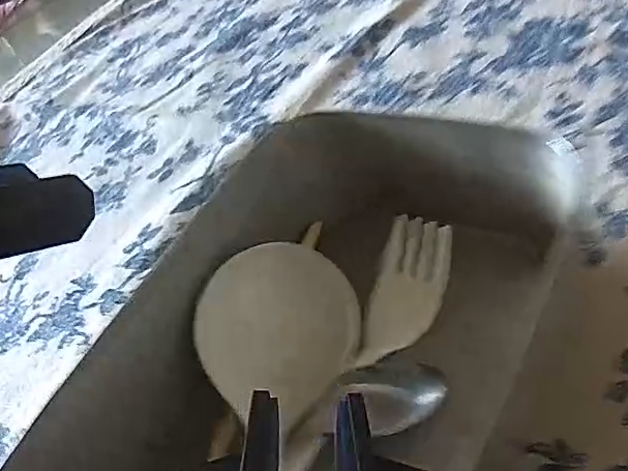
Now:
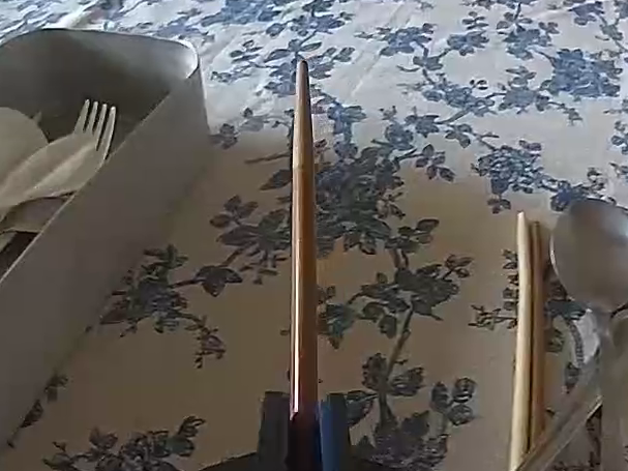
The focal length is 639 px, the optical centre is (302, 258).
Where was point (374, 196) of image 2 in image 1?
out of view
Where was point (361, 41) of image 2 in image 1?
out of view
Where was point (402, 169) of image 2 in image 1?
out of view
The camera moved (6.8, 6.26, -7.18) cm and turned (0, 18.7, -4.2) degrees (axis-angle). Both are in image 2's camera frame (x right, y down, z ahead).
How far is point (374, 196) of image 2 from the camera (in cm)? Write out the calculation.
Same point in image 1: out of view, so can't triangulate
Depth: about 28.2 cm
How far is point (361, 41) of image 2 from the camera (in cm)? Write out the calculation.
Same point in image 1: out of view, so can't triangulate
Depth: about 38.2 cm
